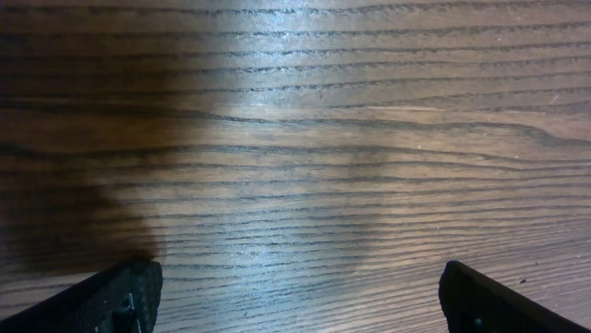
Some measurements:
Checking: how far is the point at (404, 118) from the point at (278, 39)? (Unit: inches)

2.2 inches

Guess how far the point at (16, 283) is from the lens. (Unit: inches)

3.6 inches

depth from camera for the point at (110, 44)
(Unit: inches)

3.1 inches

